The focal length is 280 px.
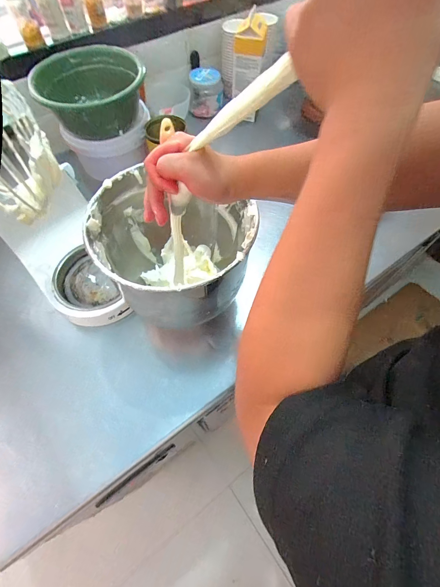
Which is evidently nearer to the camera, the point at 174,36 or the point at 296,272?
the point at 296,272

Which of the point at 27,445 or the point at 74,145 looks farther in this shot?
the point at 74,145

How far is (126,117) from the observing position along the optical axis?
23.91 inches

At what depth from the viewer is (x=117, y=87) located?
0.662m

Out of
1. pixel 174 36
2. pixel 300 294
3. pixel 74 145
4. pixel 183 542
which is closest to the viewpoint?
pixel 300 294

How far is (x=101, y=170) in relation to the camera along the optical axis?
0.691 metres

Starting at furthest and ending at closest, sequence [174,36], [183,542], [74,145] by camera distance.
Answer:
[183,542] → [174,36] → [74,145]

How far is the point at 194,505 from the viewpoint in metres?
1.223

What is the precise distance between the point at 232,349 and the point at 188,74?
2.516 feet

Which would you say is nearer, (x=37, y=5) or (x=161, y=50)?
(x=37, y=5)

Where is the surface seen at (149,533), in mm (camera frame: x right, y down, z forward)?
(-283, 970, 1109)

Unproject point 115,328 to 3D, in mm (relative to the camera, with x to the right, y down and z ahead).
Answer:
(-195, 66, 519)

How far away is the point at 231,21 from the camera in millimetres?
742

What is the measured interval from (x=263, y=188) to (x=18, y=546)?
21.65 inches

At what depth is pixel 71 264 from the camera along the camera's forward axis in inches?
22.36

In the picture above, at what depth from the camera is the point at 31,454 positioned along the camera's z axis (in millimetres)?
424

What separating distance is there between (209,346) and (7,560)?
39.7 cm

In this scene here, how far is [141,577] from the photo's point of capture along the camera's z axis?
1.025 m

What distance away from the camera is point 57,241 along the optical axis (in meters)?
0.567

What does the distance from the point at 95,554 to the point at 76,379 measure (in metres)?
0.989

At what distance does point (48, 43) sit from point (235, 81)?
0.434 m

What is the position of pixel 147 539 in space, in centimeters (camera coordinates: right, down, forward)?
(-29.0, 98.0, 109.3)

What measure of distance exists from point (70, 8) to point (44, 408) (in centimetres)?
78.6
